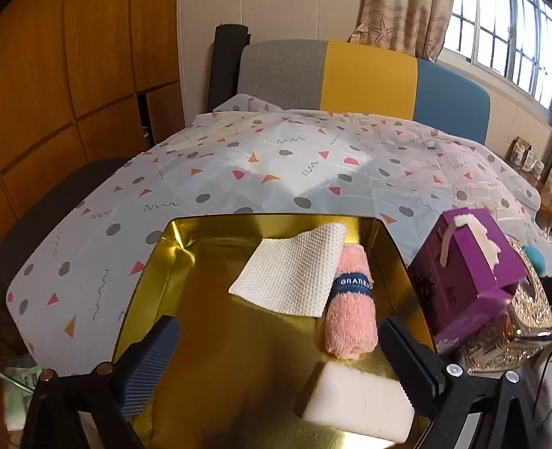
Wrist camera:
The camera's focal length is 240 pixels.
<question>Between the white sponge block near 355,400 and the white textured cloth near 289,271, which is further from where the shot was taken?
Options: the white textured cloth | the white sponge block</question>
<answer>the white textured cloth</answer>
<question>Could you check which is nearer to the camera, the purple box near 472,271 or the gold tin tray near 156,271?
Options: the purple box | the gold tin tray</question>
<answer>the purple box</answer>
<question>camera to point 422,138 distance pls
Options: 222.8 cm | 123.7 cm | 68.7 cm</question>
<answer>68.7 cm</answer>
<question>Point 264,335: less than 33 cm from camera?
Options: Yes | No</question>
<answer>Yes</answer>
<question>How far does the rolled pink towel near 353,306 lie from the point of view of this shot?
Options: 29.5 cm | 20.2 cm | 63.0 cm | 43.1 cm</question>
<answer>20.2 cm</answer>
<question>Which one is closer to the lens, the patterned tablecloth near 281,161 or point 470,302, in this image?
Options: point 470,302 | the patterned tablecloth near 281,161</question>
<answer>point 470,302</answer>
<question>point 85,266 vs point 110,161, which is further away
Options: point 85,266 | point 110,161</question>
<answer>point 110,161</answer>
